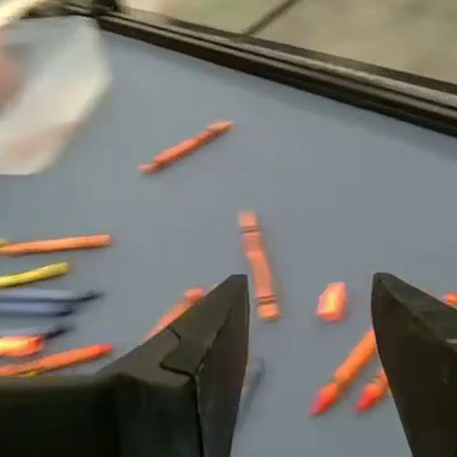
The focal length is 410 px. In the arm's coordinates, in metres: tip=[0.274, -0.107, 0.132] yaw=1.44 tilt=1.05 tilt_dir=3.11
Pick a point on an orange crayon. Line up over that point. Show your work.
Orange crayon: at (368, 397)
Where the gripper would land: (341, 430)
Offset right in the picture ≈ 0.016 m
Offset up in the picture ≈ 0.014 m
Picture right, in the arm's axes = (cos(yaw), sin(yaw)) = (cos(1.44), sin(1.44)) = (0.130, 0.991)
Picture up, in the arm's axes = (-sin(yaw), cos(yaw)) = (-0.991, 0.130)
Move = offset right · picture right + offset up · picture up = 0.016 · (0.130, 0.991) + 0.014 · (-0.991, 0.130) = (-0.012, 0.018) m
Goal = tip + move = (0.274, -0.107) + (-0.012, 0.018) = (0.262, -0.089) m
Distance to move = √((-0.012)² + 0.018²) = 0.022 m
Lined up before the move (within 0.02 m)? 0.022 ≥ 0.02, so no
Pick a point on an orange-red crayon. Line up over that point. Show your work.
Orange-red crayon: at (218, 127)
Where the gripper would land: (341, 430)
Offset right in the picture ≈ -0.086 m
Offset up in the picture ≈ 0.264 m
Picture right, in the arm's axes = (cos(yaw), sin(yaw)) = (cos(1.44), sin(1.44)) = (0.130, 0.991)
Picture up, in the arm's axes = (-sin(yaw), cos(yaw)) = (-0.991, 0.130)
Move = offset right · picture right + offset up · picture up = -0.086 · (0.130, 0.991) + 0.264 · (-0.991, 0.130) = (-0.273, -0.051) m
Goal = tip + move = (0.274, -0.107) + (-0.273, -0.051) = (0.001, -0.158) m
Distance to move = √((-0.273)² + (-0.051)²) = 0.278 m
Lined up before the move (within 0.02 m)? 0.278 ≥ 0.02, so no
